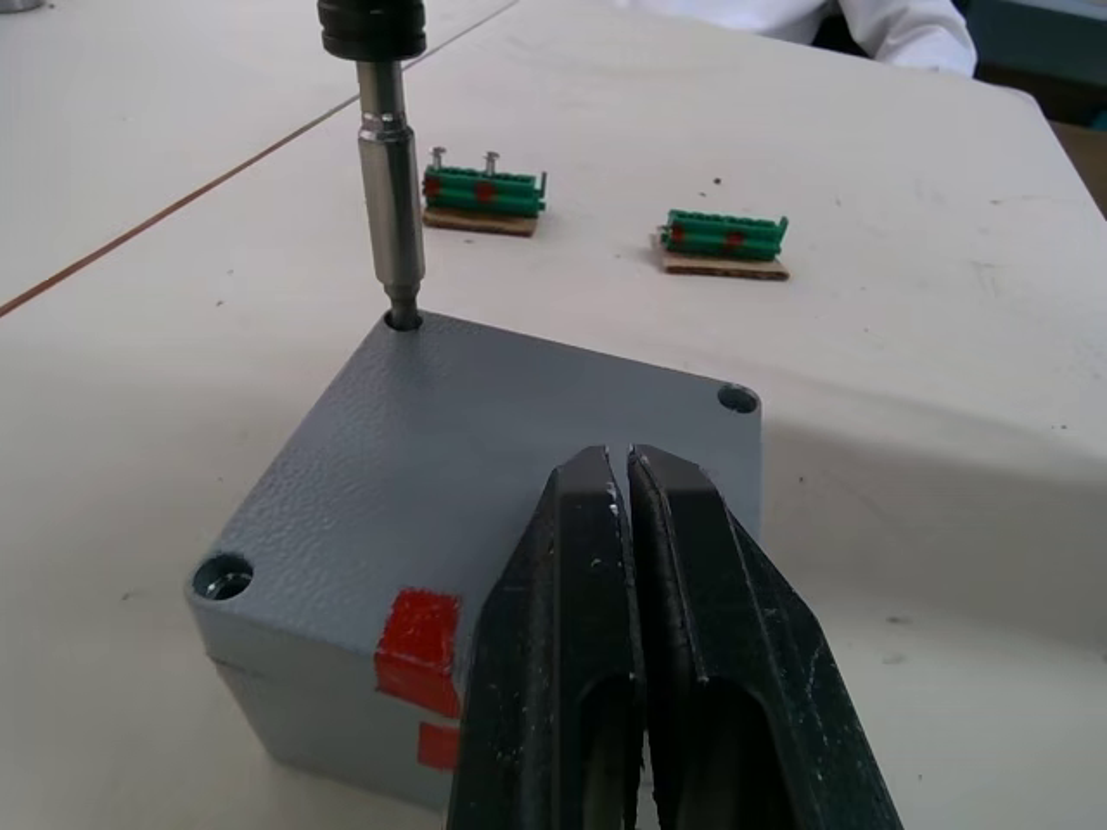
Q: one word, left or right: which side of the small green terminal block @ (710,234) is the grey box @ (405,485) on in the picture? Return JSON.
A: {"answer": "left"}
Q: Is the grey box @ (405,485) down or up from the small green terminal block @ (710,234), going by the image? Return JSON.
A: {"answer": "down"}
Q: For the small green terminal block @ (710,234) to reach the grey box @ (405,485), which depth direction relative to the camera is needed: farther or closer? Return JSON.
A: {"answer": "closer"}
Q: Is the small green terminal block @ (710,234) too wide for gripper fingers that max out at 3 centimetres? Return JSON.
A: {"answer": false}
